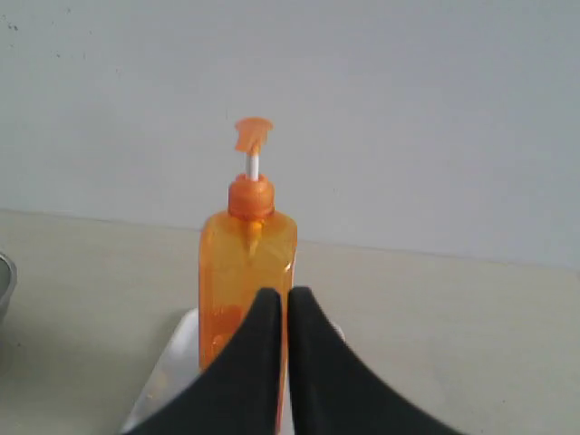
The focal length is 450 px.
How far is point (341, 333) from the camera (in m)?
0.542
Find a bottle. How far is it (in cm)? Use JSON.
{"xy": [248, 240], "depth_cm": 33.6}
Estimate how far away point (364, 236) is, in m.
0.722
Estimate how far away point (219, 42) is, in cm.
62.6
